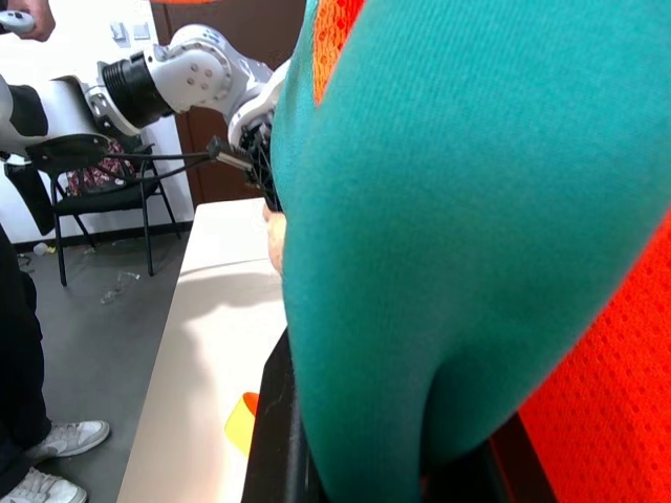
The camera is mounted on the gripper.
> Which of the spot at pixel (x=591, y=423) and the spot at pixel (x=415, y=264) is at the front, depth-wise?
The spot at pixel (x=415, y=264).
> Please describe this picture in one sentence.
A large teal fabric-covered object and bright orange mesh fill much of the view beside a pale tabletop, with a white robot arm, a black chair and part of a standing person in the background.
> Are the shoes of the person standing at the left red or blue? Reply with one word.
White
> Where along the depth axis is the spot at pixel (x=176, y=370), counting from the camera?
About 370 millimetres.
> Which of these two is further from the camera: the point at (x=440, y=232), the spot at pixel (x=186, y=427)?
The spot at pixel (x=186, y=427).
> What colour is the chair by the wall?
The chair is black.
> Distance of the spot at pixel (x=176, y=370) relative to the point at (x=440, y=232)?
About 369 millimetres.
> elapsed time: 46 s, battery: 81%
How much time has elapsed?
46 seconds have elapsed.
